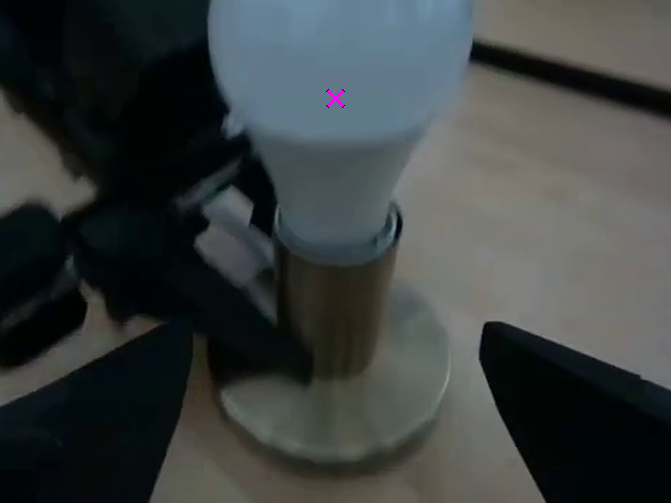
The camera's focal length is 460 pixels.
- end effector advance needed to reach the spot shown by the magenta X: 0.010 metres.
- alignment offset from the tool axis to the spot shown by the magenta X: Left by 0.002 metres / up by 0.052 metres.
